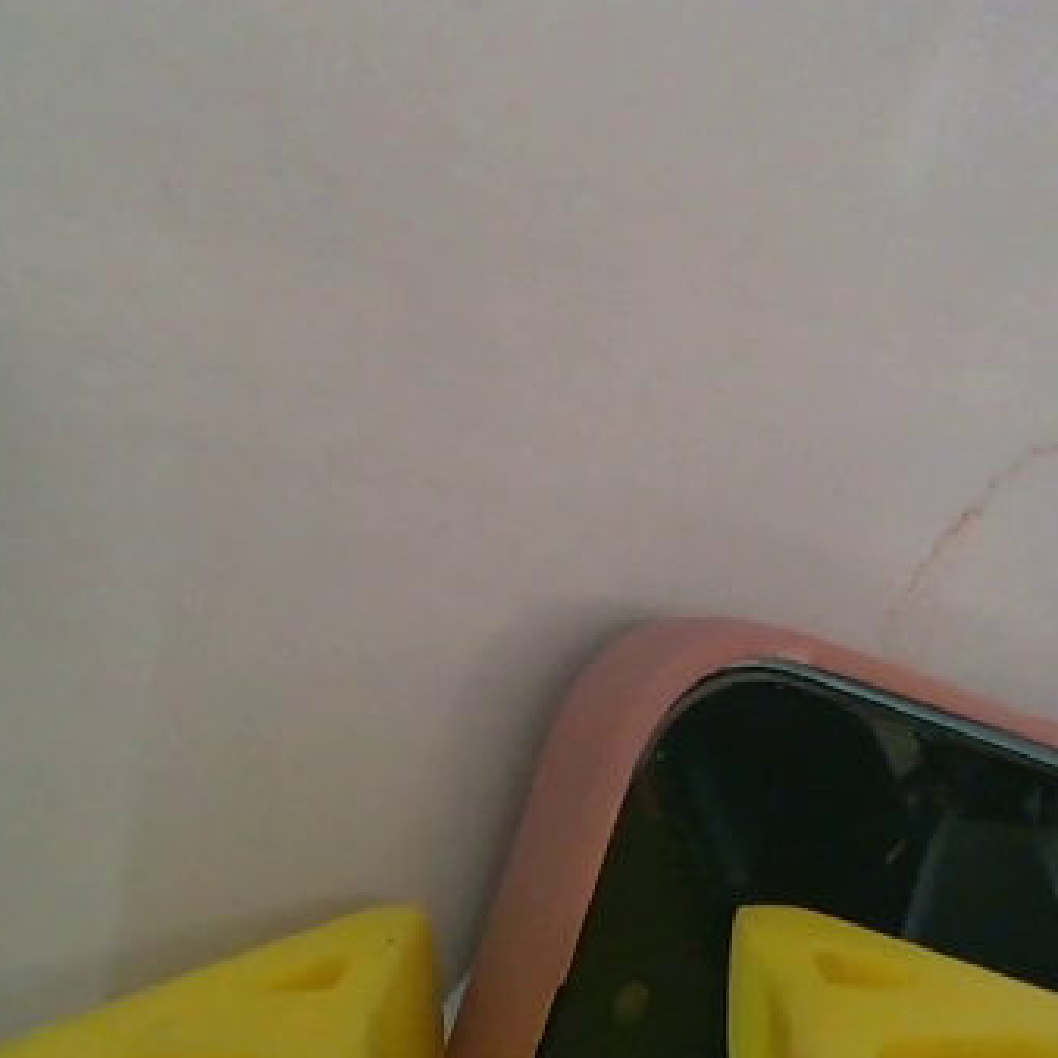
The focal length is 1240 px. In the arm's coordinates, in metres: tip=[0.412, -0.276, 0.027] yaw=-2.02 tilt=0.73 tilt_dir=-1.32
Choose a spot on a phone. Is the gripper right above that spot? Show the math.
Phone: pixel (812, 777)
Going straight down, the gripper lands at: (579, 969)
Gap right in the image ≈ 0.020 m
Gap up in the image ≈ 0.013 m
Image right, in the arm's axes = (cos(yaw), sin(yaw)) = (cos(-2.02), sin(-2.02)) = (-0.434, -0.901)
Image up, in the arm's axes = (-sin(yaw), cos(yaw)) = (0.901, -0.434)
Move = gap right · image right + gap up · image up = 0.020 · (-0.434, -0.901) + 0.013 · (0.901, -0.434) = (0.003, -0.024) m
New position = tip + move = (0.412, -0.276) + (0.003, -0.024) = (0.415, -0.300) m
Length of the move = √(0.003² + (-0.024)²) = 0.024 m
Lined up (within 0.02 m)? 0.024 ≥ 0.02, so no
